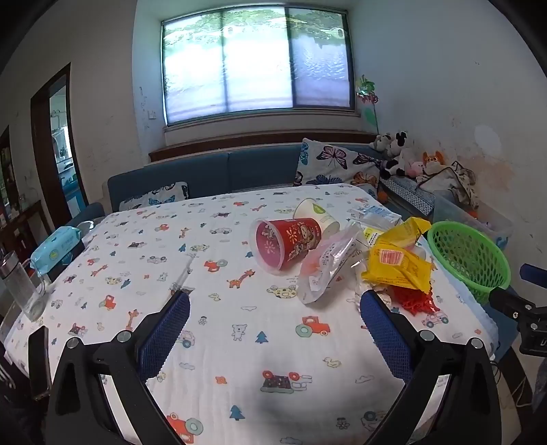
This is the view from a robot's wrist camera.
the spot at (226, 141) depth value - 62.2 in
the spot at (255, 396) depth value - 7.0 in
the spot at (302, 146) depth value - 53.1 in
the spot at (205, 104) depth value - 71.3 in
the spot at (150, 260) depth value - 16.1 in
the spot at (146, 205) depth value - 47.0 in
